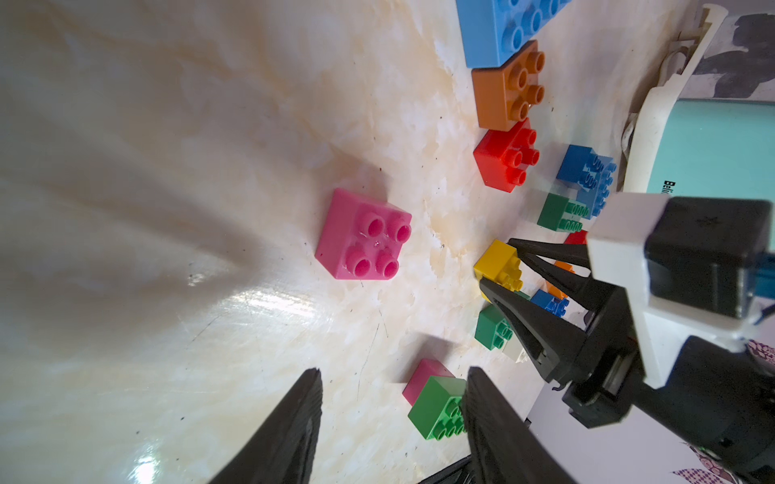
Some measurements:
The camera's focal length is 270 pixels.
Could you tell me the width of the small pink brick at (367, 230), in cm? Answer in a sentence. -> A grasp on the small pink brick at (367, 230) requires a jaw opening of about 3.4 centimetres.
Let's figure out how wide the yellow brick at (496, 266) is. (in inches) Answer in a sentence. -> From the image, the width of the yellow brick at (496, 266) is estimated at 1.4 inches.
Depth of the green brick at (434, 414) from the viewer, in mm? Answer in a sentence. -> From where the picture was taken, the green brick at (434, 414) is about 177 millimetres away.
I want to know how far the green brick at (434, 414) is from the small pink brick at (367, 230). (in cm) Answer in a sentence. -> The green brick at (434, 414) and the small pink brick at (367, 230) sit about 14.1 centimetres from each other.
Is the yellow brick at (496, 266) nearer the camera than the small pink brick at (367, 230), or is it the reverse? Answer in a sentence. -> Comparing how far the yellow brick at (496, 266) and the small pink brick at (367, 230) are from the camera, the nearer is the small pink brick.
